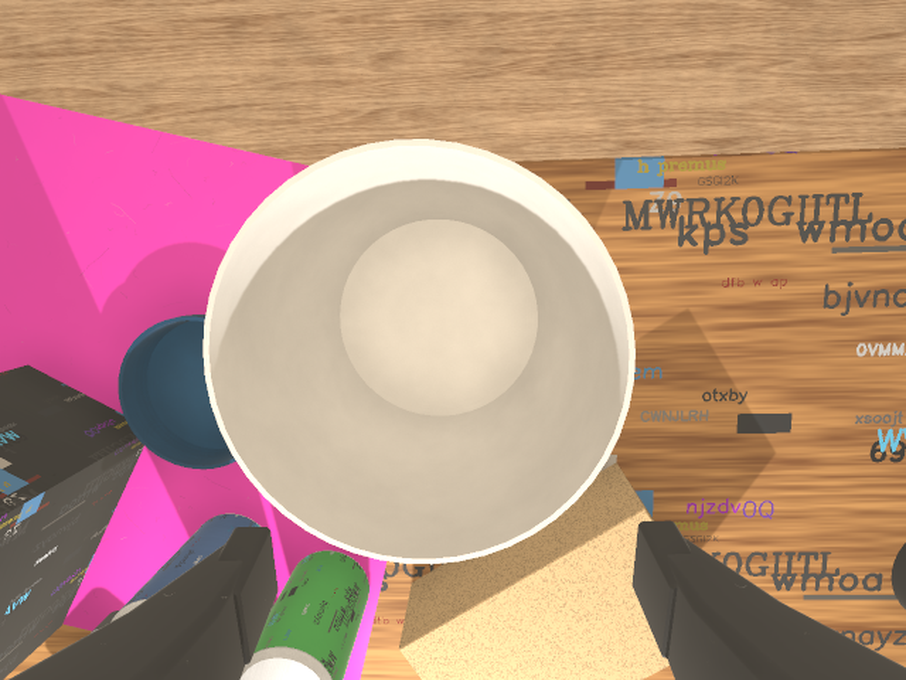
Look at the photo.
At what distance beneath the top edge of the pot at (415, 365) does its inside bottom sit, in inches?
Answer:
6.1
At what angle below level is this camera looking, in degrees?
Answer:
80
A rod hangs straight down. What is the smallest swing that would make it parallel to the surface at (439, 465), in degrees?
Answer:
13
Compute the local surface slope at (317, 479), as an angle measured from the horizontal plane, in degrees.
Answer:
87
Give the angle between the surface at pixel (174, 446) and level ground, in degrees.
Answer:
84
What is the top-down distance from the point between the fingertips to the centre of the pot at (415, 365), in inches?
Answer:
1.0
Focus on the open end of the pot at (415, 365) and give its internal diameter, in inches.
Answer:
8.0
